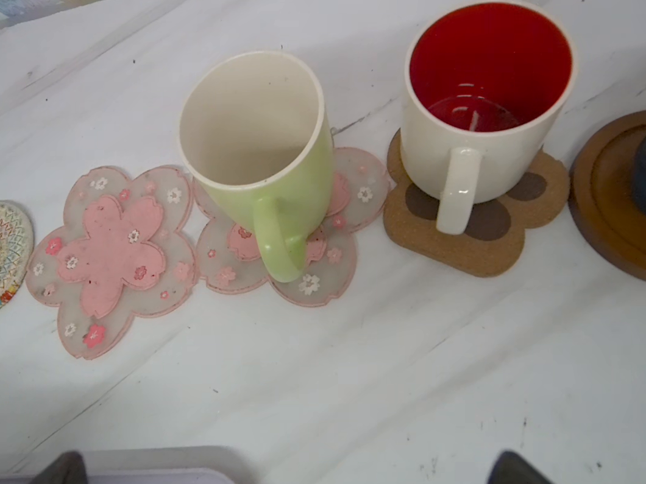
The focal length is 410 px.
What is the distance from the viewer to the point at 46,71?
1.319 ft

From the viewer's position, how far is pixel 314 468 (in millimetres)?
248

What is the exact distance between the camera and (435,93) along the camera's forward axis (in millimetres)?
279

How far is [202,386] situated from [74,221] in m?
0.18

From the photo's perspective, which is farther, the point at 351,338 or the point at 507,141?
the point at 351,338

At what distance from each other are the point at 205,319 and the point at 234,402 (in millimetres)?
58

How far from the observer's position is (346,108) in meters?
0.34

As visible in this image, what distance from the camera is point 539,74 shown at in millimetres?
247

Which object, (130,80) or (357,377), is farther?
(130,80)

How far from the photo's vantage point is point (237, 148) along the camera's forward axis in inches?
10.48

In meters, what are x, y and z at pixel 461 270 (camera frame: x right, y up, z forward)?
(0.088, -0.017, 0.277)

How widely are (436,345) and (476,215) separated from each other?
85 millimetres

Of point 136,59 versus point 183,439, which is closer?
point 183,439

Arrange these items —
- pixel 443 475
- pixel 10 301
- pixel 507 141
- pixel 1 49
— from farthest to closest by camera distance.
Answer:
pixel 1 49, pixel 10 301, pixel 443 475, pixel 507 141

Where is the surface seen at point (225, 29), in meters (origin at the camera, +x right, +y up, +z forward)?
(-0.096, 0.190, 0.385)

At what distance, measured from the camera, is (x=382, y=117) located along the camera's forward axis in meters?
0.33

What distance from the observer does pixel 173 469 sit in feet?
0.80

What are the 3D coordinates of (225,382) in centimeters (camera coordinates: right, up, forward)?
(-6.7, -8.9, 27.2)

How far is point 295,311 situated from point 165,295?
99 mm

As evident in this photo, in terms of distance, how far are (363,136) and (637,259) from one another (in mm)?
186

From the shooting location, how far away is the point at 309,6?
1.240 ft

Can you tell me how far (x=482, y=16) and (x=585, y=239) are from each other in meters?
0.14

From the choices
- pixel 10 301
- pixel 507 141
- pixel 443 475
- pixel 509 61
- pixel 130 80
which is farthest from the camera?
pixel 130 80
